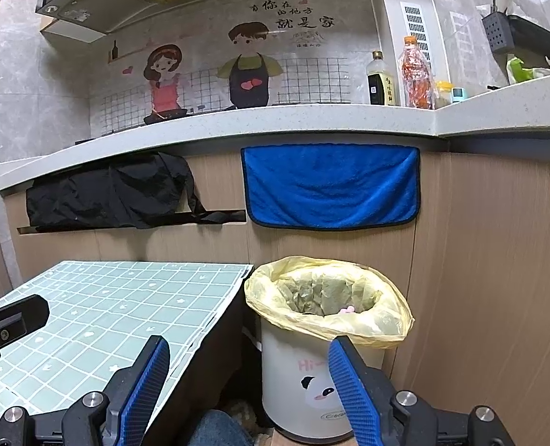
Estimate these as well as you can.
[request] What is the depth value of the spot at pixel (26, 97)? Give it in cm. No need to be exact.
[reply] Approx. 81 cm.
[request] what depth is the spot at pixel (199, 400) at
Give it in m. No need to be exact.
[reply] Approx. 0.36 m.
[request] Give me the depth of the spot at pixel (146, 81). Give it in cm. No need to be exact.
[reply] Approx. 116 cm.
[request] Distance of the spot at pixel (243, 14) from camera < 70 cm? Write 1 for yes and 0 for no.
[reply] 0
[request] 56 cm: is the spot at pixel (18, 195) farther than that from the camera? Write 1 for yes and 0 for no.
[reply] 1
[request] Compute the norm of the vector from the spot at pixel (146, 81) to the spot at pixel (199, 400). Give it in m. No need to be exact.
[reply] Approx. 1.32 m.
